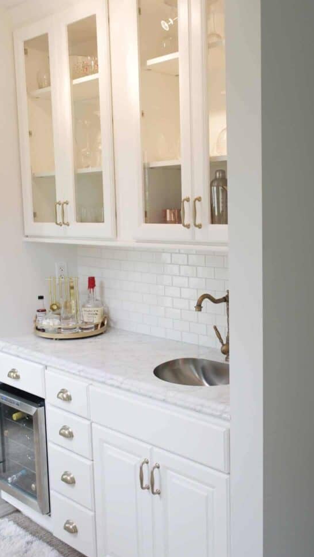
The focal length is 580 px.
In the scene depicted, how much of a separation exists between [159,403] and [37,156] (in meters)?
1.50

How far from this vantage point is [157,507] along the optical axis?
6.80 feet

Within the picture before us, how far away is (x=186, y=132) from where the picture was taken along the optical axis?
7.01ft

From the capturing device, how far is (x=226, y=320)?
2546mm

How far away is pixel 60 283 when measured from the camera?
3195 mm

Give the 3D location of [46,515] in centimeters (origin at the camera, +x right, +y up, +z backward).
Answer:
(-52, -111, -272)

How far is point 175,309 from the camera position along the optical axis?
277 centimetres

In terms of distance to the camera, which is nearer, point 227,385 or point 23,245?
point 227,385

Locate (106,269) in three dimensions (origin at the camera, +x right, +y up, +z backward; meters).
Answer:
(-0.27, 0.05, -3.13)

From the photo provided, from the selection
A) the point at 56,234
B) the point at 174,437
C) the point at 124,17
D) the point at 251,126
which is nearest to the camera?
the point at 251,126

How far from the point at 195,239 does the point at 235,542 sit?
104cm

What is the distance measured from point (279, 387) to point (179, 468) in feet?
1.66

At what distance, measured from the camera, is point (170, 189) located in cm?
225

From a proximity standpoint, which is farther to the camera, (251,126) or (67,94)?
(67,94)

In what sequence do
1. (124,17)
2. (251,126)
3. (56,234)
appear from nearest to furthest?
1. (251,126)
2. (124,17)
3. (56,234)

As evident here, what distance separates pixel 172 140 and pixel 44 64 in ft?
3.16

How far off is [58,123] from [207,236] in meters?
1.06

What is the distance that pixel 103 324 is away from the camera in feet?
9.82

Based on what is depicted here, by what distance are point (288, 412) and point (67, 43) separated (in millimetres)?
1888

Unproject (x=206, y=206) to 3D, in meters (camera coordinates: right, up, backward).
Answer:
(0.18, 0.26, -2.13)

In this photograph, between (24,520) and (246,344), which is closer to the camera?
(246,344)

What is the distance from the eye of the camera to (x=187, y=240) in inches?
87.2

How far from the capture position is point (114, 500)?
7.42ft
